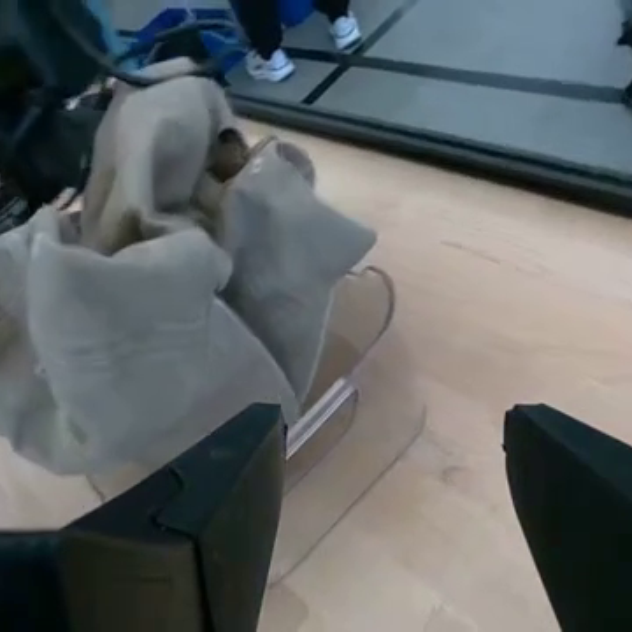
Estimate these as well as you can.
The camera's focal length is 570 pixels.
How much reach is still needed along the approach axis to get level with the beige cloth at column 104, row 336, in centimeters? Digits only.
10.1
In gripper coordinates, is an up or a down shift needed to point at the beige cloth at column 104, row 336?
down
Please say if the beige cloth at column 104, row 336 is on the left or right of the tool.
left
